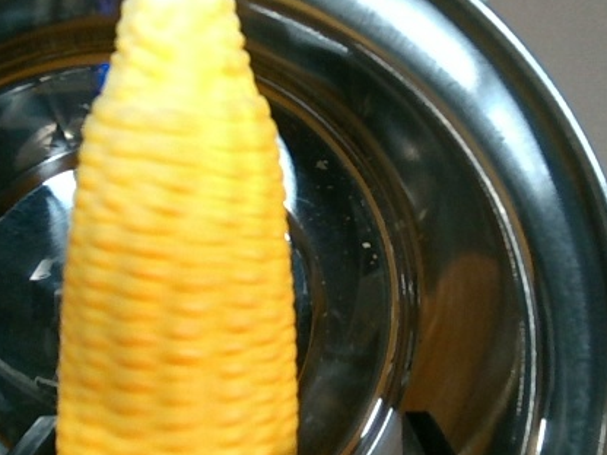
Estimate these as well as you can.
1. whats the distance gripper tips -> the corn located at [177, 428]
In centimetres, please. Just the number.
5.5
2. how to center the jaws on the pot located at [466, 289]? left or right, up or down, how much
In centimetres, please.
right: 6.9 and up: 3.6
3. Along the approach axis only, how far from the fingertips to the pot in centimetres? Just the number.
1.1
